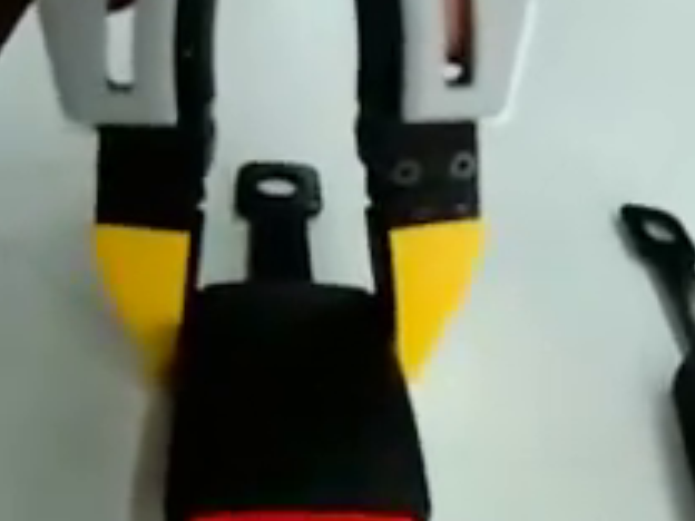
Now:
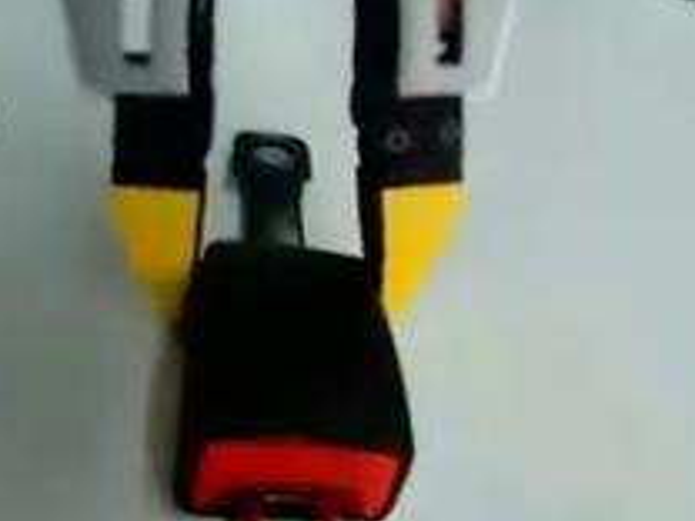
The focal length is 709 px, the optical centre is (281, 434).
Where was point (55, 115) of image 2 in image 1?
hidden
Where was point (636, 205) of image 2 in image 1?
out of view
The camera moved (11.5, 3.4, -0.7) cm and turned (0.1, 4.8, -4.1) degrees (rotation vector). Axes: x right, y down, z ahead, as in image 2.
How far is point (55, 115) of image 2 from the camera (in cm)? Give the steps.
In image 1: hidden, so can't triangulate
Estimated depth ~ 25.0 cm
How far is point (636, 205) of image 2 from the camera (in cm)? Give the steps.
In image 1: out of view, so can't triangulate
Estimated depth ~ 28.5 cm
